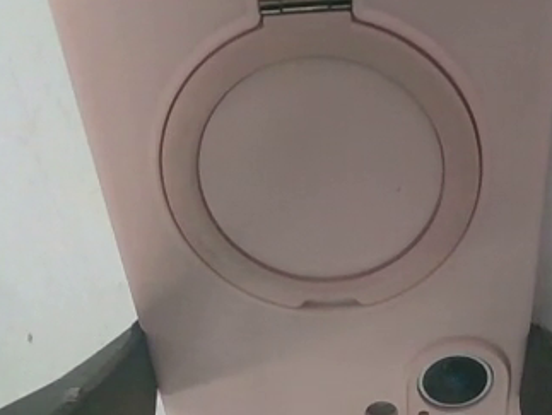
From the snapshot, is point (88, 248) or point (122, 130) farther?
point (88, 248)

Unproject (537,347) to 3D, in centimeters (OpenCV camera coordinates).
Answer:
(5.0, 2.7, 12.2)

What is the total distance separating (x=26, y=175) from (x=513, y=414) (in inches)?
6.86

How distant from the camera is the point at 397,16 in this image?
0.337 ft

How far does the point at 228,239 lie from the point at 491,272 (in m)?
0.049

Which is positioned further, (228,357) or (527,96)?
(228,357)

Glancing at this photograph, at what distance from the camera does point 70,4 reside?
0.110 m

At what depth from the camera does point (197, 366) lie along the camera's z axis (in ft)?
0.456

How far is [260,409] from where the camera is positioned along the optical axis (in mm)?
142

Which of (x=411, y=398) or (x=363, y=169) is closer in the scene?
(x=363, y=169)

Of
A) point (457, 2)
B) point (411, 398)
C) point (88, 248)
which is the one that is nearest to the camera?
point (457, 2)

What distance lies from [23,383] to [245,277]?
0.236 meters

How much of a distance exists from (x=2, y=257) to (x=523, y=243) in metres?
0.216

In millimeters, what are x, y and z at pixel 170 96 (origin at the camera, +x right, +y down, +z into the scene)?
(-17, -18, 113)

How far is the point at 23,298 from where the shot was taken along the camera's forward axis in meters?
0.279

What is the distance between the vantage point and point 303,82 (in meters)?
0.109

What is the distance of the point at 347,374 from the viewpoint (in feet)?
0.442

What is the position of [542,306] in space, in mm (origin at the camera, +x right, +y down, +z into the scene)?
(59, 22, 142)

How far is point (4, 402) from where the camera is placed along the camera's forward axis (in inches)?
13.69

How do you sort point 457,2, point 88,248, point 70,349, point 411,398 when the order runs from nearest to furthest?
point 457,2
point 411,398
point 88,248
point 70,349

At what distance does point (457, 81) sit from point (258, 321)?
5.9 centimetres

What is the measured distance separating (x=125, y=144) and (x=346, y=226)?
41mm

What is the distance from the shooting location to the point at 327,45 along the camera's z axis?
10.6 centimetres
